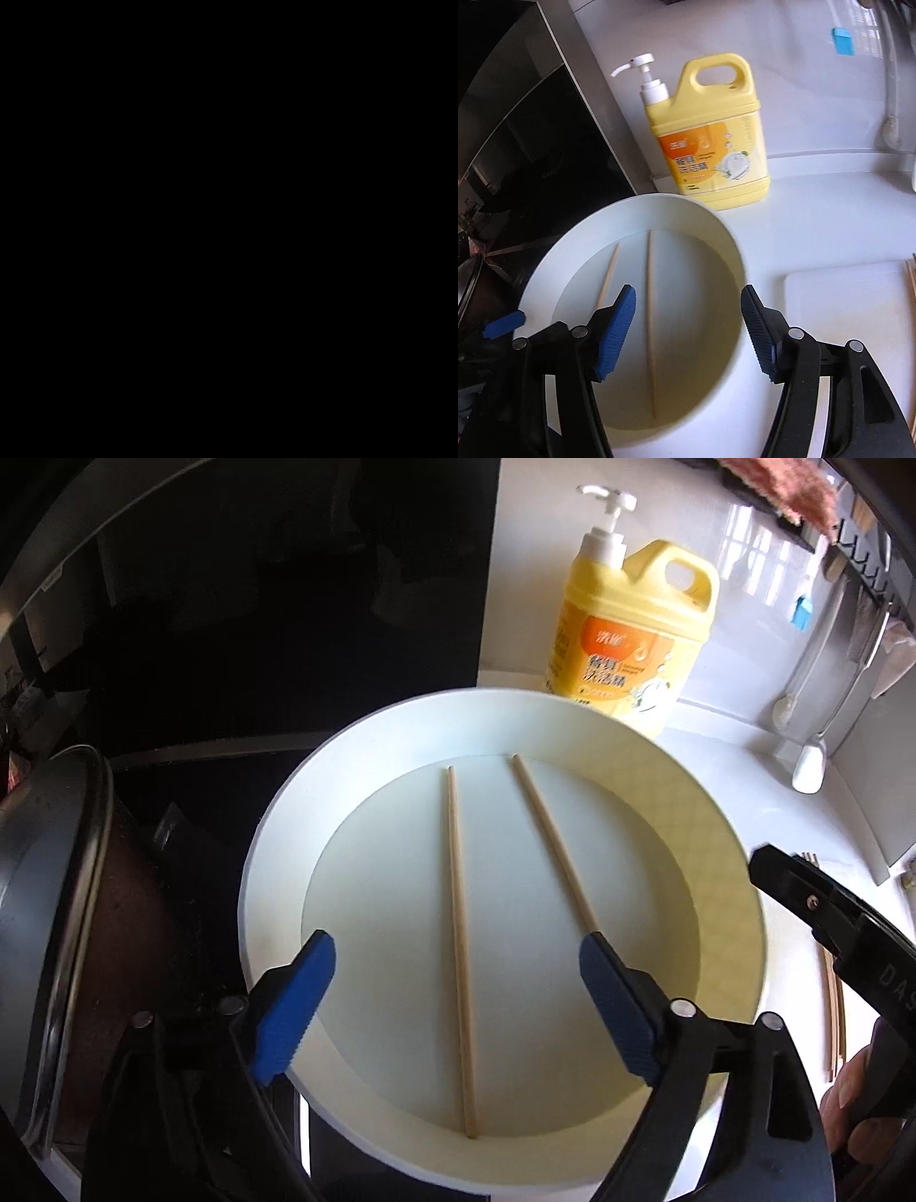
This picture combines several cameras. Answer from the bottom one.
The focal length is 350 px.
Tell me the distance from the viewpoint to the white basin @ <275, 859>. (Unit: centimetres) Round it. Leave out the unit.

16

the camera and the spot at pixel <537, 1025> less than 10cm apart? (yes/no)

no

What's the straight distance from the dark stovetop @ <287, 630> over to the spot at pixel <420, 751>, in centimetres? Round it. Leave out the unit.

15

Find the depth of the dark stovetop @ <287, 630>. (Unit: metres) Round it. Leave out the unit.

0.21

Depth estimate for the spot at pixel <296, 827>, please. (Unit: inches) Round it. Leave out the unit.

7

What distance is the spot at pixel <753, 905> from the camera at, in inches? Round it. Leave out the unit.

6

